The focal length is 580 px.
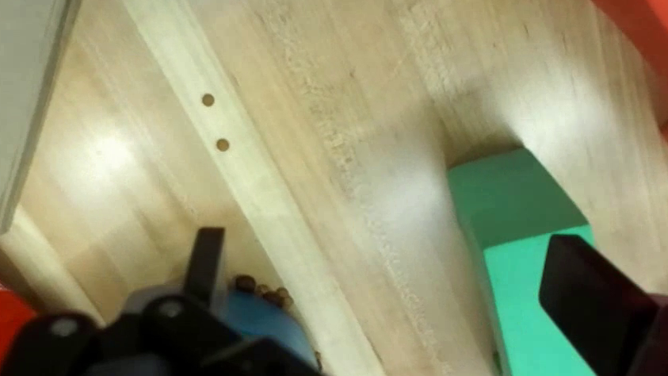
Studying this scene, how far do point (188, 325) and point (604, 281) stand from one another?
0.09 metres

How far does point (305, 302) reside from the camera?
0.31 metres

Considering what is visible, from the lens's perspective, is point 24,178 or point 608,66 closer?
point 608,66

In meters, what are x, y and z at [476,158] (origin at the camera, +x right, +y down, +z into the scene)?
(0.065, -0.014, 0.276)

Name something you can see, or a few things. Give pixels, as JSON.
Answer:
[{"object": "green arch block", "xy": [533, 315]}, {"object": "blue bowl", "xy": [268, 328]}]

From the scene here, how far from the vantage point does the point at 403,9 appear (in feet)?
0.81

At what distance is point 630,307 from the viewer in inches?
5.13

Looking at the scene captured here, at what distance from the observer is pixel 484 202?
0.792 ft

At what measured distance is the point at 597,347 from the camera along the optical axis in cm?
14.0

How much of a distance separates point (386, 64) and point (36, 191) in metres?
0.19

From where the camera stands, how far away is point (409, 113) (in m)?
0.27

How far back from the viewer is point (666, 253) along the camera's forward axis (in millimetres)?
298

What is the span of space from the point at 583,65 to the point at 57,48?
229 millimetres

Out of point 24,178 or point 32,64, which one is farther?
point 24,178

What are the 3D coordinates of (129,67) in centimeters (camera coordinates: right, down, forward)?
(-9.3, -5.5, 25.8)

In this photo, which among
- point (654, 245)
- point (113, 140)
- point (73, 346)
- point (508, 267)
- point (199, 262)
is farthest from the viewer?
point (654, 245)

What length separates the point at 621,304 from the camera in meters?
0.13

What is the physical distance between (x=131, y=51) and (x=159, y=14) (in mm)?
22
